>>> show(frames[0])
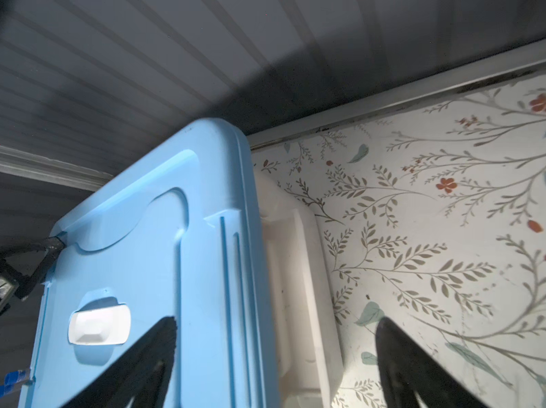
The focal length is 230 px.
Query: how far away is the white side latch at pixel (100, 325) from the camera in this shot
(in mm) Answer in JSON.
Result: {"result_mm": 183}
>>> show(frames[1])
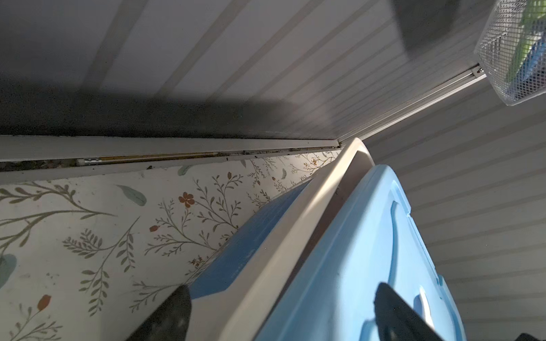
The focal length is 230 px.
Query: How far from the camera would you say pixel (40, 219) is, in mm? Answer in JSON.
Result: {"result_mm": 183}
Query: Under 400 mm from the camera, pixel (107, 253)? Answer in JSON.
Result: {"result": true}
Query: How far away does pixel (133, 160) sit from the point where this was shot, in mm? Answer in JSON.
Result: {"result_mm": 266}
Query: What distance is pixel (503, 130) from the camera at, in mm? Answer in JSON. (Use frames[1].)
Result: {"result_mm": 592}
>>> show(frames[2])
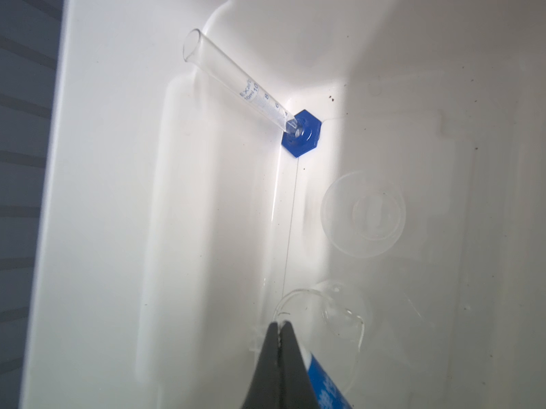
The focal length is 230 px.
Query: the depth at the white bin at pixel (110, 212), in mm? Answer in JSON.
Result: {"result_mm": 136}
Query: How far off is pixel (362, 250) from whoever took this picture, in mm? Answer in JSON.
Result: {"result_mm": 189}
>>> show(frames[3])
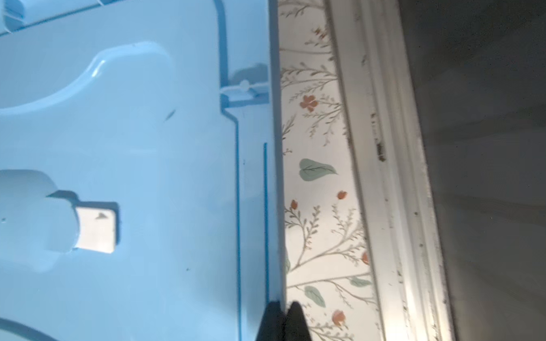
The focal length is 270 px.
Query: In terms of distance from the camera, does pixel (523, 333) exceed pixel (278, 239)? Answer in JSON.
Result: {"result": true}
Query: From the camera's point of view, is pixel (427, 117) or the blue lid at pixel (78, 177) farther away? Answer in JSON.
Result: {"result": "pixel (427, 117)"}
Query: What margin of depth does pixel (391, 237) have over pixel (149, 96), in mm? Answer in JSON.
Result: {"result_mm": 125}
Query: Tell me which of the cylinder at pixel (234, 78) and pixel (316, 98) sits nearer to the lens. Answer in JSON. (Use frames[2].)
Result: {"result": "cylinder at pixel (234, 78)"}
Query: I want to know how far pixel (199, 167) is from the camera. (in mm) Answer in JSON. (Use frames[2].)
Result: {"result_mm": 176}
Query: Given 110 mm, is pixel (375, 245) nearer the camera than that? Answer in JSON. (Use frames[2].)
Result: {"result": false}
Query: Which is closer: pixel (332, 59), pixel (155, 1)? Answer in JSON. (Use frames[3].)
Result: {"result": "pixel (155, 1)"}
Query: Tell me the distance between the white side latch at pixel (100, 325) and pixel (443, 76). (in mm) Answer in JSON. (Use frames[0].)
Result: {"result_mm": 396}
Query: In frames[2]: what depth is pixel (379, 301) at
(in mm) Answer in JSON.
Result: {"result_mm": 179}
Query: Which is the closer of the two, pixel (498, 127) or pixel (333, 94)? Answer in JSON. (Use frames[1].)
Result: {"result": "pixel (333, 94)"}
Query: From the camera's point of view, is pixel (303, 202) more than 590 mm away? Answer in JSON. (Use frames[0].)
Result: {"result": false}
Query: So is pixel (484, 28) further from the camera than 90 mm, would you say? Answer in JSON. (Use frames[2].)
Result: {"result": true}
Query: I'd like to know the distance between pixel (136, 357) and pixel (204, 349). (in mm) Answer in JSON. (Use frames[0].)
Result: {"result_mm": 55}
